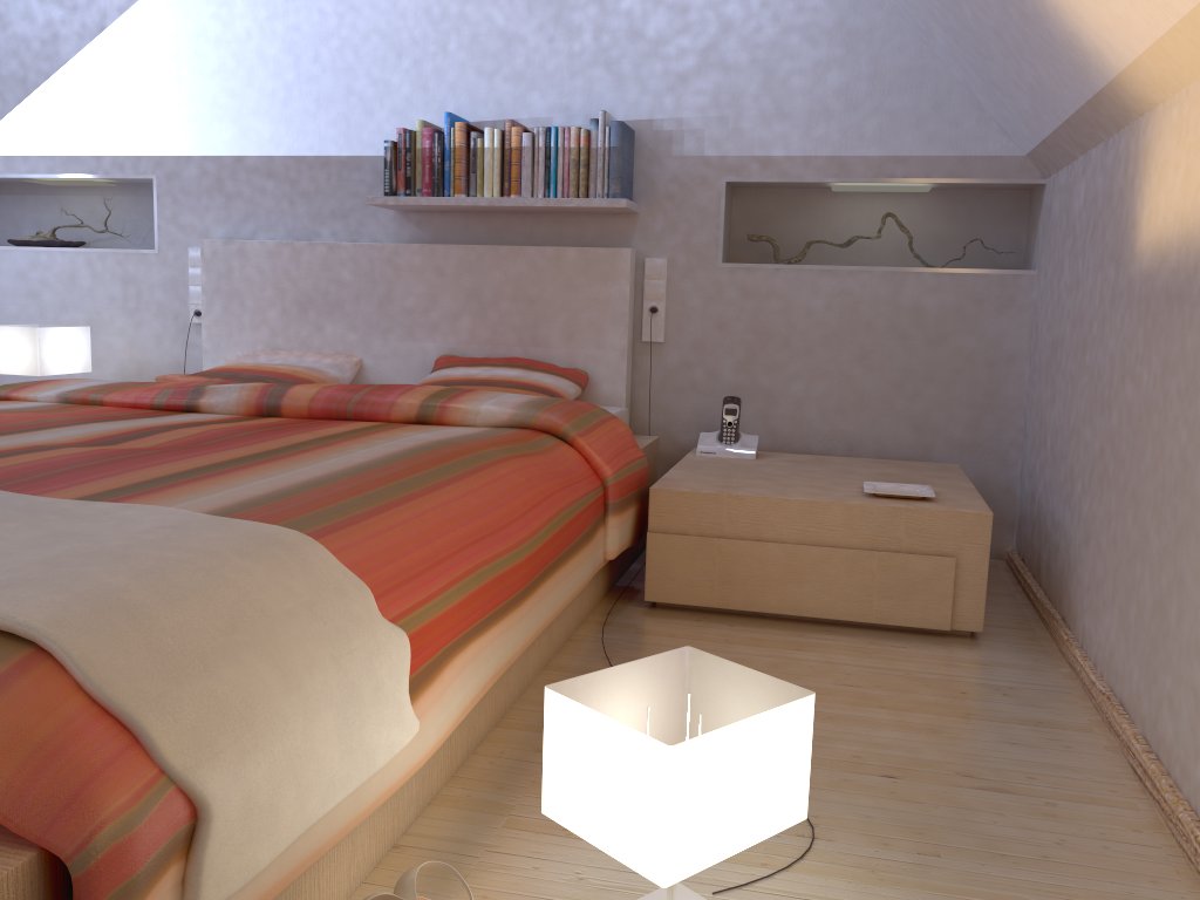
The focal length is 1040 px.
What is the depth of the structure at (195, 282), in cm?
401.6
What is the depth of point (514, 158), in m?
3.48
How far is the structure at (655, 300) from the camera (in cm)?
361.3
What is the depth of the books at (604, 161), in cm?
348.3
